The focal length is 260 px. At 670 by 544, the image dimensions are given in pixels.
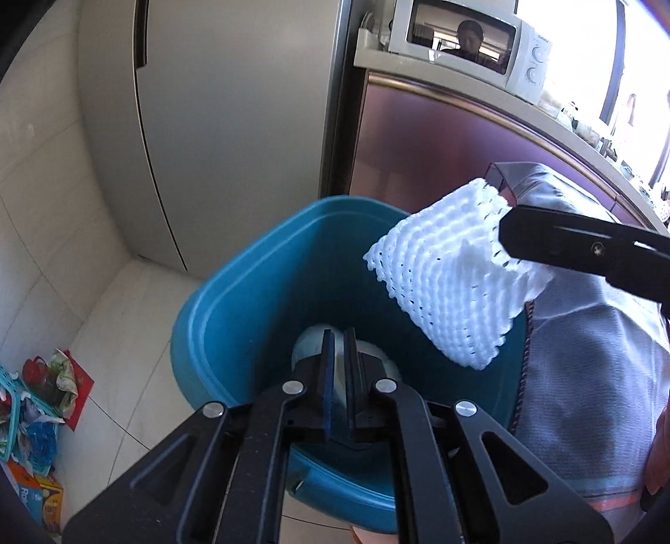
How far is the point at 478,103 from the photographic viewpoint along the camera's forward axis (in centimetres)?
37.0

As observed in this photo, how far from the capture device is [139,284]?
0.86 m

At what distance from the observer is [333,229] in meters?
0.21

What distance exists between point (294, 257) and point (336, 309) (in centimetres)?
9.0

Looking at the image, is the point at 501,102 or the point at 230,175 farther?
the point at 230,175

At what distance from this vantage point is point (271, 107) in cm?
39.5

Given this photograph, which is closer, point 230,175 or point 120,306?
point 230,175

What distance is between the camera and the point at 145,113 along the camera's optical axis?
420 mm

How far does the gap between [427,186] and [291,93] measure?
13.83 inches

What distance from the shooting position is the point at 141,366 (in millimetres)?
659

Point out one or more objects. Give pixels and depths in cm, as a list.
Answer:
- blue bin (251, 293): 16.9 cm

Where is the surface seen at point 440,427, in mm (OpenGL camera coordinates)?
(32, -48, -64)

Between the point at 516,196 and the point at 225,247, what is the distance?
722 millimetres

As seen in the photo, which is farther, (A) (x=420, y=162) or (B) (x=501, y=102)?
(A) (x=420, y=162)

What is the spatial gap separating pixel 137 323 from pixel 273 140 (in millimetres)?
850

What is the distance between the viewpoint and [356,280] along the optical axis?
24.1 centimetres

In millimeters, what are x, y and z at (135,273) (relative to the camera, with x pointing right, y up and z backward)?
(-907, -12, -894)

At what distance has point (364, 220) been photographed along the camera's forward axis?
0.695 feet
